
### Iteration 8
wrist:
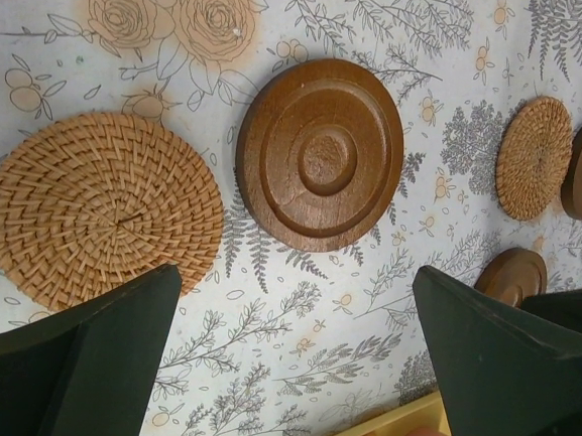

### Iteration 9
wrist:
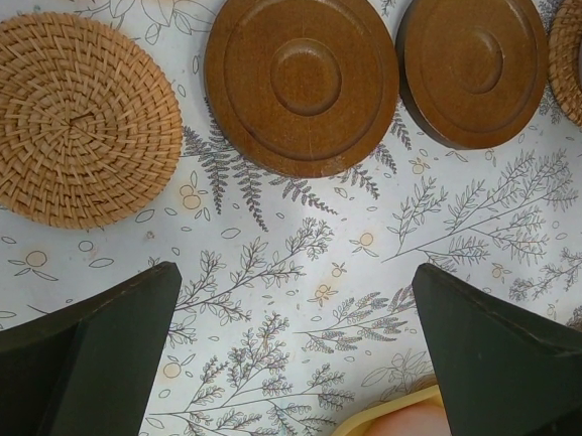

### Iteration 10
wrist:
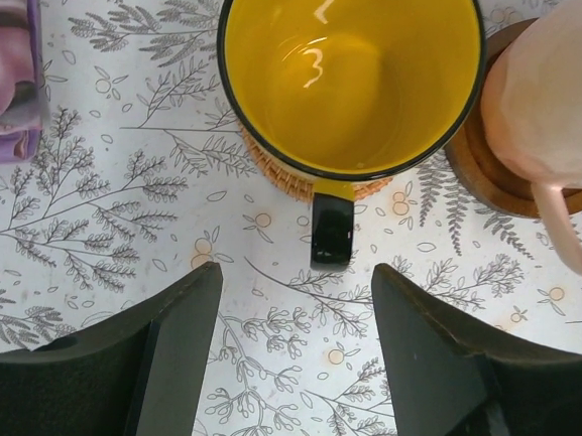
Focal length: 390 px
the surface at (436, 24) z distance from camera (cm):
14.4
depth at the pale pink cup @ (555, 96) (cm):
14.2
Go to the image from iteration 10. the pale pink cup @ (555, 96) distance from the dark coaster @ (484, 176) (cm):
7.1
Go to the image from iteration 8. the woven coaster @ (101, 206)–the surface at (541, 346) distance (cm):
17.0
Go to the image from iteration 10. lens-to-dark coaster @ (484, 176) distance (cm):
20.9
